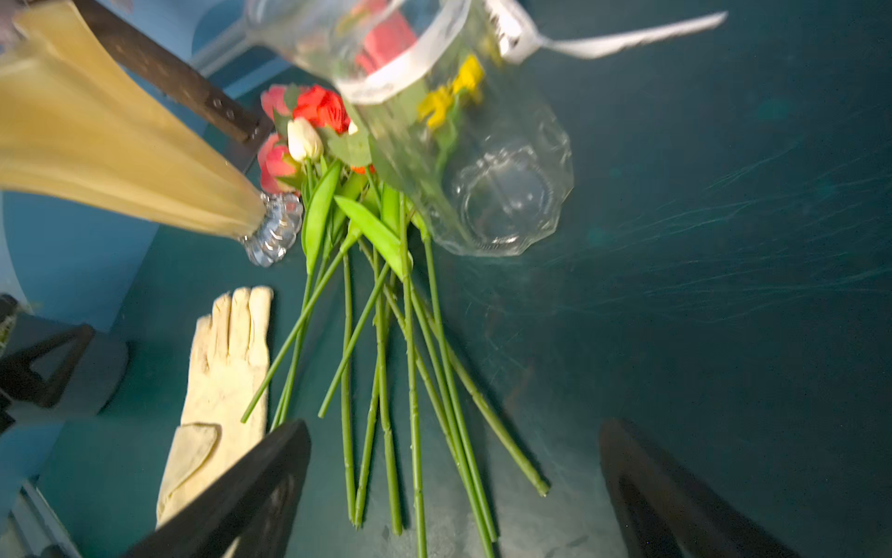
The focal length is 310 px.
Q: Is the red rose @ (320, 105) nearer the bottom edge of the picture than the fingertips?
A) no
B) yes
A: A)
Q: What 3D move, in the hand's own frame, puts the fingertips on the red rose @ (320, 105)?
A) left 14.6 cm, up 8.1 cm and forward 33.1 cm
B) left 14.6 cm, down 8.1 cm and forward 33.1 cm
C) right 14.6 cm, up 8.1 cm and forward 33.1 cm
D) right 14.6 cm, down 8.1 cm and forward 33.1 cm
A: A)
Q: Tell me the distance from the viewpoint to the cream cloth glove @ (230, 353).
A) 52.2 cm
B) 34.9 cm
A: B)
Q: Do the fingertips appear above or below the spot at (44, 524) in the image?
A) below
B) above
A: B)
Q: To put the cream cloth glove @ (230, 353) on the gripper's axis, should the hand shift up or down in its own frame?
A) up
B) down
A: B)
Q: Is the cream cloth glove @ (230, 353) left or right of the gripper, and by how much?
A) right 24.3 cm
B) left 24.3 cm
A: B)
